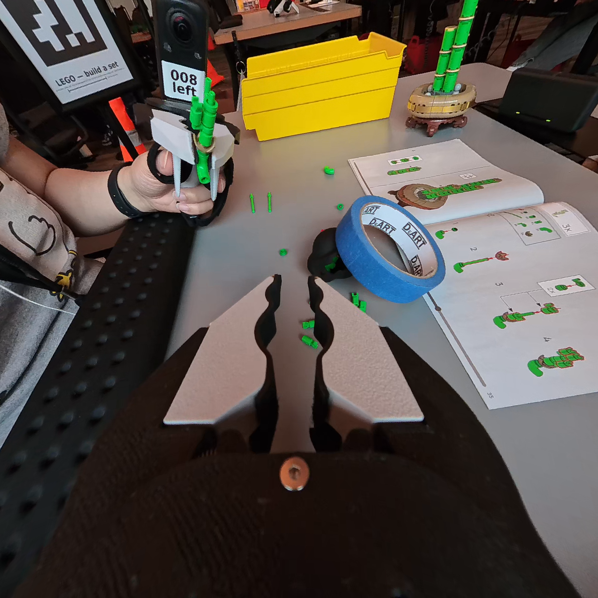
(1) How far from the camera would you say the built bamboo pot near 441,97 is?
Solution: approximately 38 cm
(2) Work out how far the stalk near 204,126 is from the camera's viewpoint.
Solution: approximately 15 cm
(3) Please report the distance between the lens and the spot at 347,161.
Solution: approximately 41 cm
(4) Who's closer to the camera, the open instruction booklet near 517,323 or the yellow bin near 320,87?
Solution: the open instruction booklet
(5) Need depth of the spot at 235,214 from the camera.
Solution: approximately 35 cm
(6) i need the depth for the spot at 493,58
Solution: approximately 267 cm
